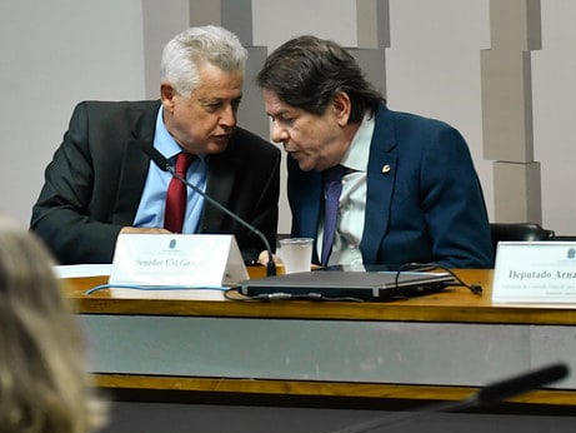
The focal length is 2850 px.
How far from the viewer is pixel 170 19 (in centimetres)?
915

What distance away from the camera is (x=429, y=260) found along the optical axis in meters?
6.77

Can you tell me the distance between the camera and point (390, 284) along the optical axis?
202 inches

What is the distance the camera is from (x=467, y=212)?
6.71 meters

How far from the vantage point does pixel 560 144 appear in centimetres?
844

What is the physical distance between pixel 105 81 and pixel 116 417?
13.6ft

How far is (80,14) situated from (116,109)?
6.94 feet

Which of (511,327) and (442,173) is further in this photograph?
(442,173)

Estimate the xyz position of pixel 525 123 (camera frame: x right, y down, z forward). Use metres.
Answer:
(0.71, -0.28, 8.49)

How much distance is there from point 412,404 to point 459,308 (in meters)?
0.22

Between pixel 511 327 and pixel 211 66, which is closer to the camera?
pixel 511 327

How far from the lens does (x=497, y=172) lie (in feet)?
28.1

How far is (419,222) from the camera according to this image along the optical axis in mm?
6764

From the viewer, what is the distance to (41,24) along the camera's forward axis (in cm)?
959

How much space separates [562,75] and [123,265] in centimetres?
298

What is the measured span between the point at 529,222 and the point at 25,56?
80.4 inches

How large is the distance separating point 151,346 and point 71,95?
170 inches

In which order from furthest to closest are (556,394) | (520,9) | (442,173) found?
(520,9)
(442,173)
(556,394)

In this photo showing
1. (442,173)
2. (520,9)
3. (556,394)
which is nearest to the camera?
(556,394)

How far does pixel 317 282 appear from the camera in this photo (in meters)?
5.21

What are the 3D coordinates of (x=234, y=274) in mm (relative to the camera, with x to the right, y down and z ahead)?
(-107, 116, 5688)

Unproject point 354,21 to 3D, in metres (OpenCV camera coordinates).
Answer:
(0.21, -0.60, 8.81)

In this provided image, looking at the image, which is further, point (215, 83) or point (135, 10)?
point (135, 10)
